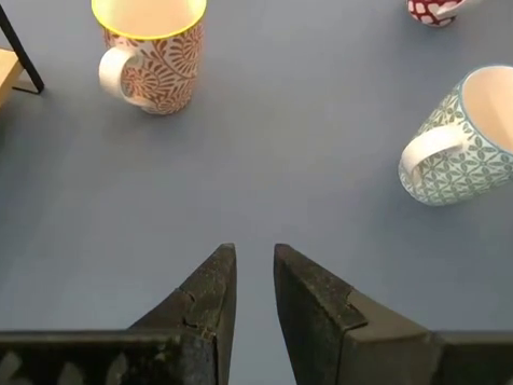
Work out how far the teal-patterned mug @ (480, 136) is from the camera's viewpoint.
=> approx. 9.3 inches
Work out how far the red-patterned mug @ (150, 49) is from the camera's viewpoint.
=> approx. 10.2 inches
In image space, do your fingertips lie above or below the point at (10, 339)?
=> above
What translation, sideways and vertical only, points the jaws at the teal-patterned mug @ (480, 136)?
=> right 6.5 inches; up 0.6 inches
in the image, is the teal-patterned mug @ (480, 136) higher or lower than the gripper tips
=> higher
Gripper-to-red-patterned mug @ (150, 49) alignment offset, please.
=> left 2.6 inches; up 2.8 inches
